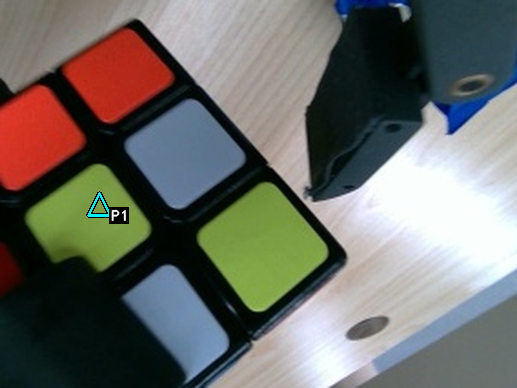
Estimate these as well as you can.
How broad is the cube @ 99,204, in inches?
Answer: 0.7 in
